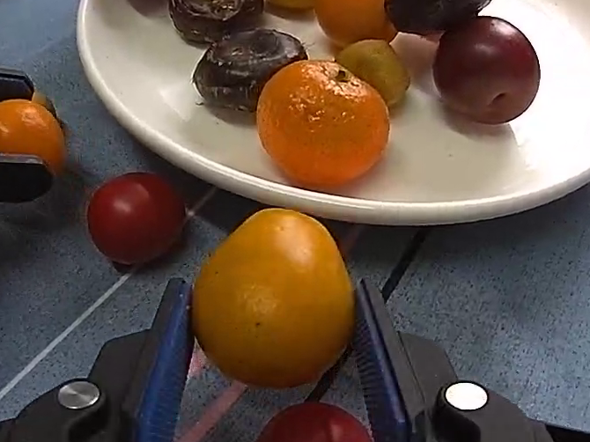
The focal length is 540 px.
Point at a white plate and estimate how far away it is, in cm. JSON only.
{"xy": [580, 16], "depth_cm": 23.3}
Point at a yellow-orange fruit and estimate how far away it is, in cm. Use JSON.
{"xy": [274, 300], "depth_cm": 10.8}
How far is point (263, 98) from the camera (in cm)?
17.6
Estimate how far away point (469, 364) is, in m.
0.142
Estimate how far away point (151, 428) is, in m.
0.074
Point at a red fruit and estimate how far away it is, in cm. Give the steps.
Location: (136, 216)
Edges: (92, 242), (180, 193)
Apparent size = √((180 − 92)² + (242 − 193)²) = 101 px
Actual size ≈ 3.2 cm
Depth = focal length × actual size ÷ apparent size = 540 × 3.2 ÷ 101 = 17.1 cm
